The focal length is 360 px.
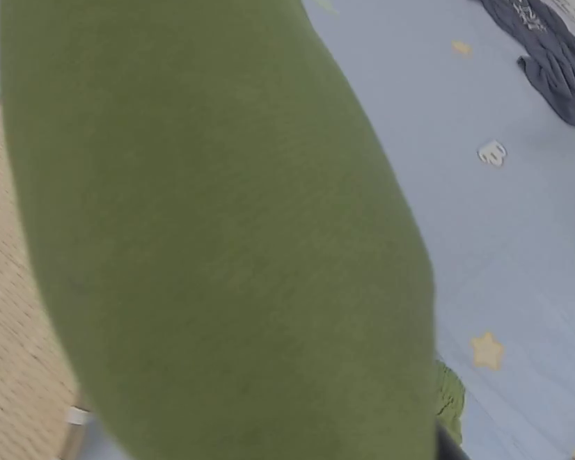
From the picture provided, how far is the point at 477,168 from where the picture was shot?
0.369 meters

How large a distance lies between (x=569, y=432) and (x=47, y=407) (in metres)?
0.438

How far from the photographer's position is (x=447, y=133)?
379 millimetres

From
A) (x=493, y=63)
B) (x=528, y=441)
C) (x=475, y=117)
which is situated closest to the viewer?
(x=528, y=441)

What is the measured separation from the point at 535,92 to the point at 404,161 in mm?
346

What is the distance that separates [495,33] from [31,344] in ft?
2.468

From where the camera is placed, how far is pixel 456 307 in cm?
30.0

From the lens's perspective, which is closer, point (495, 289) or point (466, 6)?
point (495, 289)

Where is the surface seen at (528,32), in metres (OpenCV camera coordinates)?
(0.476, -0.384, 0.543)

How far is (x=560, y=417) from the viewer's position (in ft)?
0.913

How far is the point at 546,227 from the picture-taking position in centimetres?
36.5

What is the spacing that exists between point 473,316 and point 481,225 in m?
0.098

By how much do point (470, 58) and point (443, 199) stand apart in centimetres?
28.0

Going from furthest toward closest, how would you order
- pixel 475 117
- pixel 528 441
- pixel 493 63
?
1. pixel 493 63
2. pixel 475 117
3. pixel 528 441

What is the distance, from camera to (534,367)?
0.964 ft

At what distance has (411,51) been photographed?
0.422 metres

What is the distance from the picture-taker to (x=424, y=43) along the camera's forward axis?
1.436 ft

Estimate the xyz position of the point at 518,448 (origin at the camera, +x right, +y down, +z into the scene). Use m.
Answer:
(0.196, 0.205, 0.261)

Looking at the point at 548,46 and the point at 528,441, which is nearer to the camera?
the point at 528,441

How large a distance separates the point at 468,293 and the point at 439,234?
63mm

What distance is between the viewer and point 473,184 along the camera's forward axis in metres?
0.360

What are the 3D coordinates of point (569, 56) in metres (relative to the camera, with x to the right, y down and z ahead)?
(0.585, -0.349, 0.550)

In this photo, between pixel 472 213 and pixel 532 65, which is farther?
pixel 532 65
